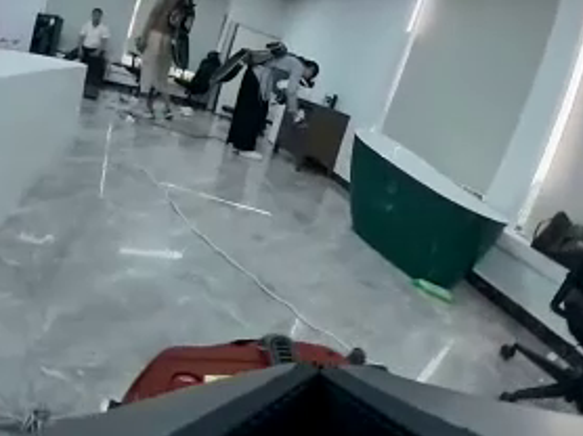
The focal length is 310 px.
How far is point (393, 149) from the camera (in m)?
2.371
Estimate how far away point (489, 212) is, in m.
1.785
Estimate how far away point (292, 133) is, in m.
3.690
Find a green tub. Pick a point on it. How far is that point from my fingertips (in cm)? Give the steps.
Where the fingertips would meet: pixel (336, 356), depth ≈ 11.0 cm
Green tub: pixel (433, 216), depth ≈ 163.8 cm
Forward = object depth - fingertip depth = 163.8 - 11.0 = 152.8 cm
Right of the fingertips ≈ 62.8 cm
Down from the fingertips ≈ -2.5 cm
Straight-line distance = sqrt(forward^2 + right^2 + down^2) = sqrt(152.8^2 + 62.8^2 + (-2.5)^2) = 165.2 cm
